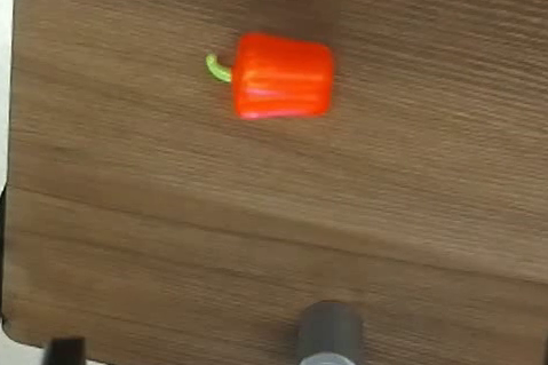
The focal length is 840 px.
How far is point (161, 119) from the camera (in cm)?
56.2
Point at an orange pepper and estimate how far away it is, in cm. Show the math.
Position in the image: (282, 77)
Edges: (270, 36), (270, 117)
Apparent span = 117 − 36 = 81 px
Actual span ≈ 4.5 cm
Depth = focal length × actual span ÷ apparent span = 840 × 4.5 ÷ 81 = 46.7 cm
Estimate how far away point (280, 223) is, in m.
0.586
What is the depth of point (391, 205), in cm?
56.1
